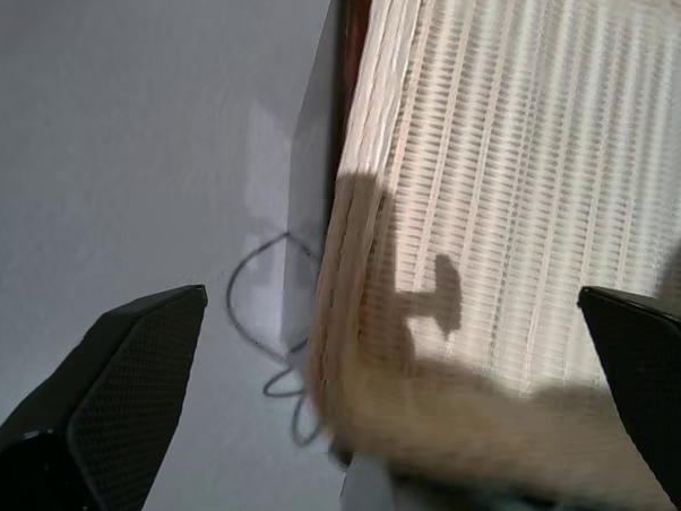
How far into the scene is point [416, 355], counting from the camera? about 25.6 cm
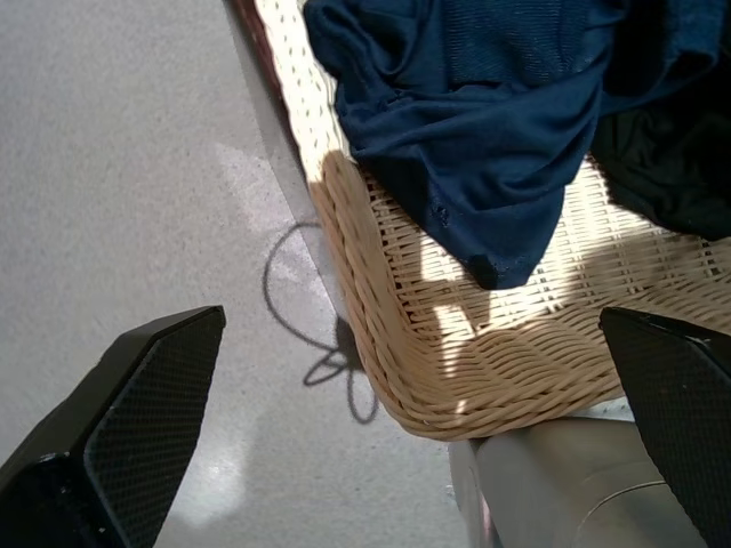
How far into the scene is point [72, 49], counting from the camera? about 60.7 cm
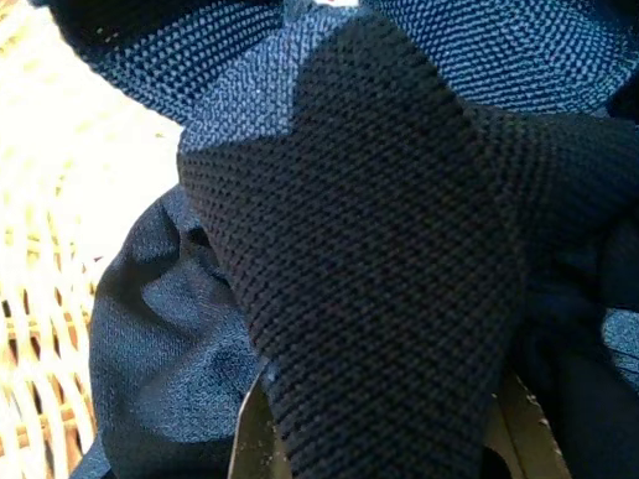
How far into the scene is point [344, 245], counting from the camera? about 6.7 cm
